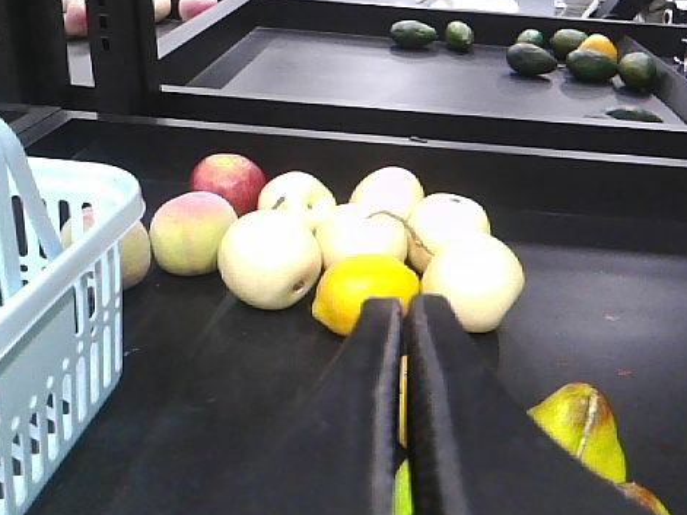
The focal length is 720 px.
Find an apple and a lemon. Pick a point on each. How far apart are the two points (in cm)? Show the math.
Apple: pixel (269, 251), depth ≈ 59.0 cm
Lemon: pixel (363, 276), depth ≈ 57.4 cm
Offset across the image ≈ 8.0 cm
Depth offset = 59.0 − 57.4 = 1.6 cm
Distance = √(offset across the image² + depth offset²) = √(8.0² + 1.6²) = 8.2 cm
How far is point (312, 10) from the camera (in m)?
1.599
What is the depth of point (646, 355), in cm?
59.2
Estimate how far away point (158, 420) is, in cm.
49.3
